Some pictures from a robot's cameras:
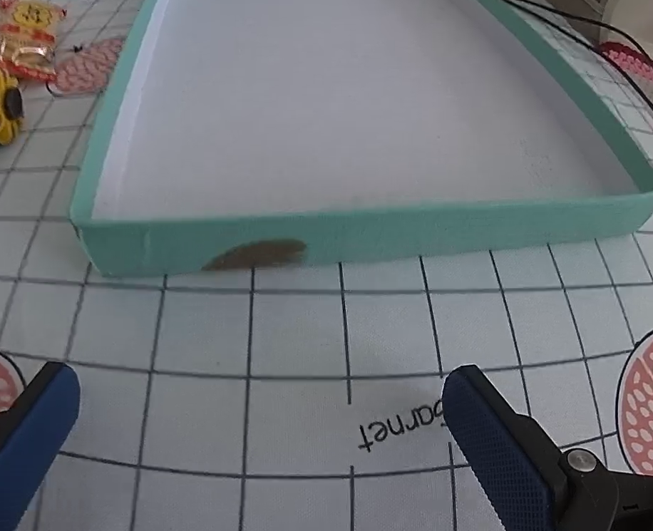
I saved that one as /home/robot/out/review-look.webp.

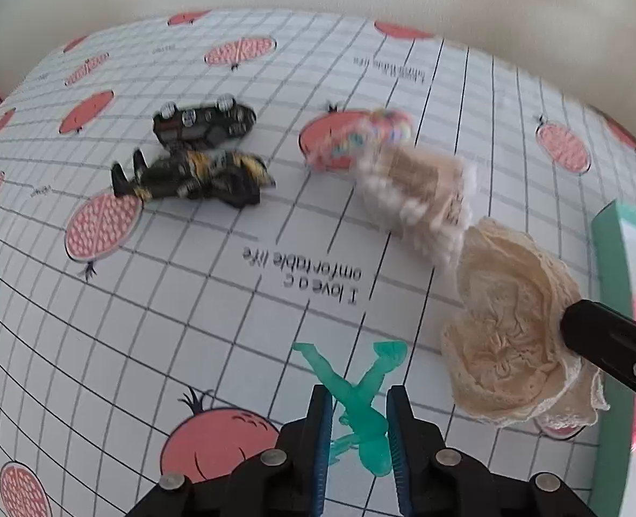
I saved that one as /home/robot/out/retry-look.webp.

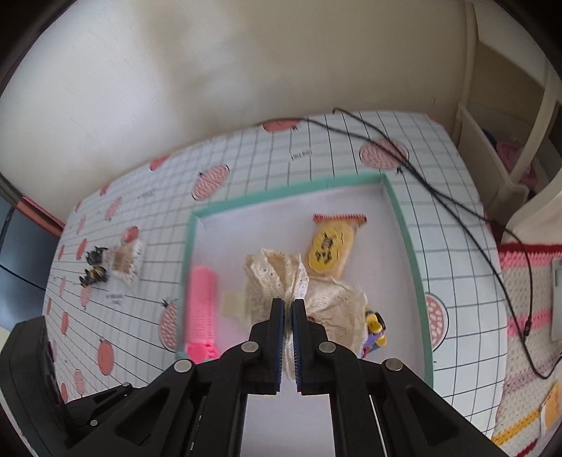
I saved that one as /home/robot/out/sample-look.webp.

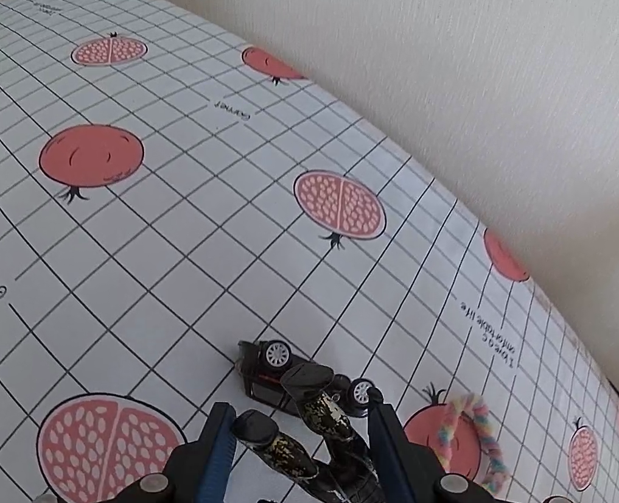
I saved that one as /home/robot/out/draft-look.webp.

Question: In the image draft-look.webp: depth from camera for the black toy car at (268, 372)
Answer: As far as I can tell, the black toy car at (268, 372) is 150 mm from the camera.

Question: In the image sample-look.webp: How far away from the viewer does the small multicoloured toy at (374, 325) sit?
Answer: As far as I can tell, the small multicoloured toy at (374, 325) is 139 mm from the camera.

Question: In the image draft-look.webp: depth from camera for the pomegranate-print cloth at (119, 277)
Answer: From where the picture was taken, the pomegranate-print cloth at (119, 277) is about 176 mm away.

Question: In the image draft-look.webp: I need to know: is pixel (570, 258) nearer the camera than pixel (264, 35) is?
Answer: Yes

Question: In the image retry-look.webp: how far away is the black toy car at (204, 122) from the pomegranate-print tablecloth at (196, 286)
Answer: In the real scene, the pomegranate-print tablecloth at (196, 286) and the black toy car at (204, 122) are separated by 107 mm, point to point.

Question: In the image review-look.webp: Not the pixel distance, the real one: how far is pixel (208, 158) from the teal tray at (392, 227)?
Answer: The direct distance between pixel (208, 158) and the teal tray at (392, 227) works out to 81 mm.

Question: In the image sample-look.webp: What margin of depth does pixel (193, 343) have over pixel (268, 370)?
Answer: With pixel (268, 370) set to zero depth, pixel (193, 343) sits at 110 mm.

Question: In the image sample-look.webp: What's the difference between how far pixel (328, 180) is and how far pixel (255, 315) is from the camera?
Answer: The difference in camera distance, pixel (328, 180) minus pixel (255, 315), is 74 mm.

